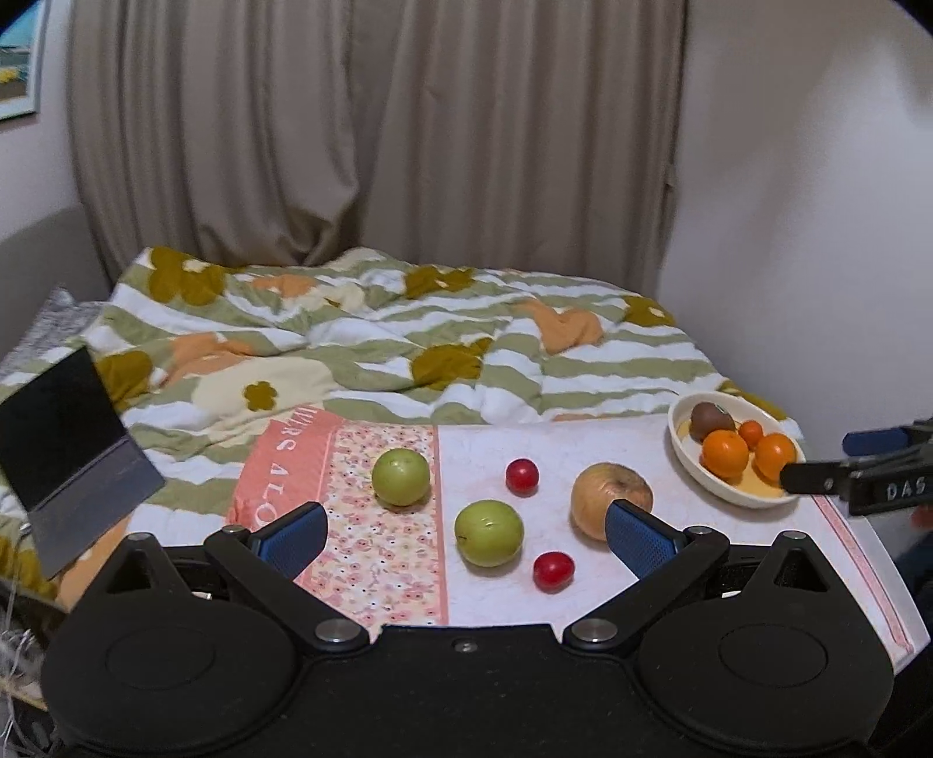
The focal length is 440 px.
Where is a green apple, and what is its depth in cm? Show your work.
Position in the image: (488, 533)
Opposite edges: (454, 534), (524, 534)
Apparent span = 524 - 454 = 70 px
Real span ≈ 5.4 cm
Distance = focal length * real span / apparent span = 440 * 5.4 / 70 = 33.9 cm
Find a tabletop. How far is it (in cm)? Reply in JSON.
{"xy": [583, 442], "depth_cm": 47.2}
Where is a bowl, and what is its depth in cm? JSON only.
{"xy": [680, 442], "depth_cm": 43.0}
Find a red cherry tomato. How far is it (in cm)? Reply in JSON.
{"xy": [553, 571], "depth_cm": 31.6}
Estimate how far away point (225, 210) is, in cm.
113.8
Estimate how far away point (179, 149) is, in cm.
100.4
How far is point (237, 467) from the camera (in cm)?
64.0
